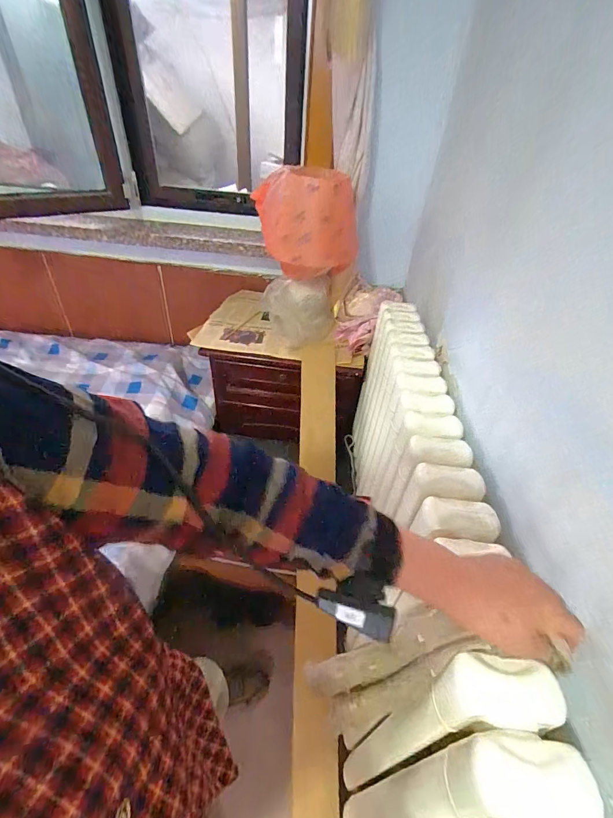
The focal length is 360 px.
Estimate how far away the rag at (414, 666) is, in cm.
40.6
